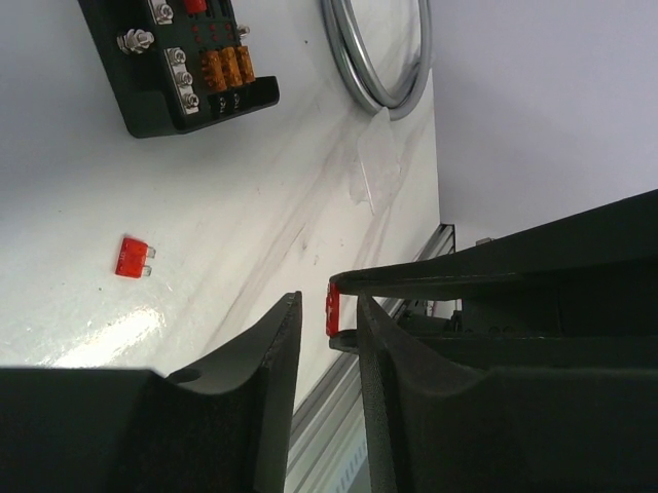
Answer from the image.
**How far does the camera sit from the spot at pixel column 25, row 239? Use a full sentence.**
In camera coordinates, the spot at pixel column 25, row 239 has a depth of 16.3 centimetres.

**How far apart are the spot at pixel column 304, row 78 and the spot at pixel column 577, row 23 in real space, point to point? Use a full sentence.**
The spot at pixel column 577, row 23 lies at a distance from the spot at pixel column 304, row 78 of about 47.3 centimetres.

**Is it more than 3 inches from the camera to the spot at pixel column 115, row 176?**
yes

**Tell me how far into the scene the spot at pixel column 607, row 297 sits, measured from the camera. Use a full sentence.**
Along the camera's viewing axis, the spot at pixel column 607, row 297 is 14.7 centimetres out.

